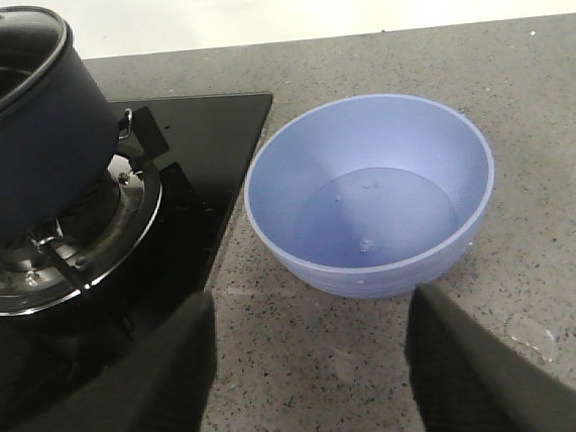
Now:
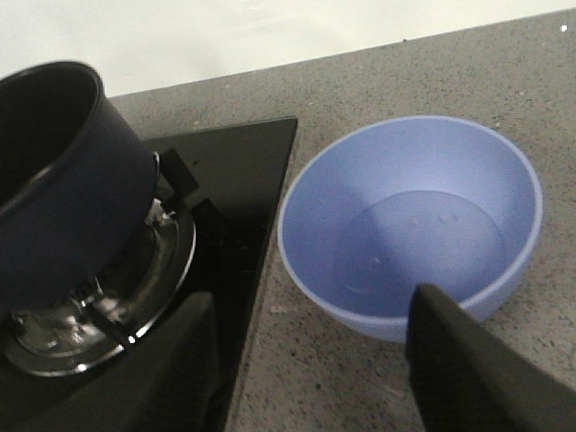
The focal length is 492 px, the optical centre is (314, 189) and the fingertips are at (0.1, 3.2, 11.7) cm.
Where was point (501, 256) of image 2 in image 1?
[451, 229]
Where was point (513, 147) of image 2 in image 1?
[475, 130]
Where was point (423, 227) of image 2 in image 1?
[383, 201]
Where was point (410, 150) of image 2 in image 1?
[378, 127]
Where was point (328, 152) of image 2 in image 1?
[300, 120]
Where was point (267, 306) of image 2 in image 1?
[227, 265]
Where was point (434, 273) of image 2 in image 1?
[388, 241]
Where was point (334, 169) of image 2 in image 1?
[304, 138]
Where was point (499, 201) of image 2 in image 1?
[456, 180]
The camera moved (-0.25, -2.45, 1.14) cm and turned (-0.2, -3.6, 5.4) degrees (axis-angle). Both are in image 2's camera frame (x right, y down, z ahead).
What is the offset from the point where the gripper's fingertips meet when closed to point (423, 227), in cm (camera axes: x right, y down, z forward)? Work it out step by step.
Match in image 1: (383, 201)
Lens distortion: small
Without the rotation = (383, 201) rotated by (0.2, 3.6, -5.4) degrees = (416, 191)
Disparity in y = 191 - 227 = -36 px
Pixels from centre = 191 - 189 = 2 px
Depth = (focal length * move down - pixels from centre * move ahead) / disparity = (492 * (-2.45) - 2 * 1.14) / (-36) = (-1205.4 - 2.28) / (-36) = -1207.68 / (-36) = 33.5 cm
Right of the camera = (x - centre x) * depth / focal length = (423 - 314) * 33.5 / 492 = 7.4 cm
Down from the camera = (y - centre y) * depth / focal length = (227 - 189) * 33.5 / 492 = 2.6 cm
Offset = (right, down, depth) - fingertips = (7.4, 2.6, 33.5) - (0.1, 3.2, 11.7) = (7.3, -0.6, 21.8) cm
Between the fingers? no
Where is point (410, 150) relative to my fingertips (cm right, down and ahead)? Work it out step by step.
Match in image 1: (378, 127)
Lens distortion: small
Without the rotation = (378, 127) rotated by (0.2, 3.6, -5.4) degrees = (403, 117)
Disparity in y = 117 - 150 = -33 px
Pixels from centre = 117 - 189 = -72 px
Depth = (focal length * move down - pixels from centre * move ahead) / disparity = (492 * (-2.45) - (-72) * 1.14) / (-33) = (-1205.4 - (-82.08)) / (-33) = -1123.32 / (-33) = 34.0 cm
Right of the camera = (x - centre x) * depth / focal length = (410 - 314) * 34.0 / 492 = 6.6 cm
Down from the camera = (y - centre y) * depth / focal length = (150 - 189) * 34.0 / 492 = -2.7 cm
Offset = (right, down, depth) - fingertips = (6.6, -2.7, 34.0) - (0.1, 3.2, 11.7) = (6.5, -5.9, 22.3) cm
Between the fingers? no
